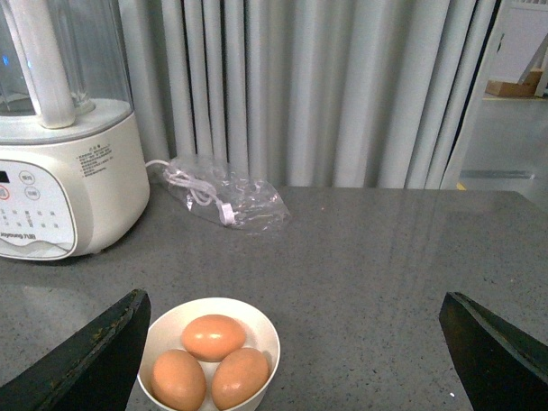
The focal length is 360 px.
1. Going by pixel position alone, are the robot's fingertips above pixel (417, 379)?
Yes.
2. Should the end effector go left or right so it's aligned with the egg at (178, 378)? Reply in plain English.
The egg at (178, 378) lies to the gripper's left.
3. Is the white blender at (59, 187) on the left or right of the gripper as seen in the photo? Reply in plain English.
With respect to the fingers, the white blender at (59, 187) is located on the left.
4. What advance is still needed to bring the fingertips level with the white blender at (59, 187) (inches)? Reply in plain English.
The approach depth from the fingertips to the white blender at (59, 187) is about 11.0 inches.
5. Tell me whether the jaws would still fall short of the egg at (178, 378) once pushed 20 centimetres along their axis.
No
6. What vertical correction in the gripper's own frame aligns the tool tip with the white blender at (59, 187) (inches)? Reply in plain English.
The TCP, moving up or down in the gripper frame to center on the white blender at (59, 187), needs to go 3.7 inches down.
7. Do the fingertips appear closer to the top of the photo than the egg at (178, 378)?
Yes.
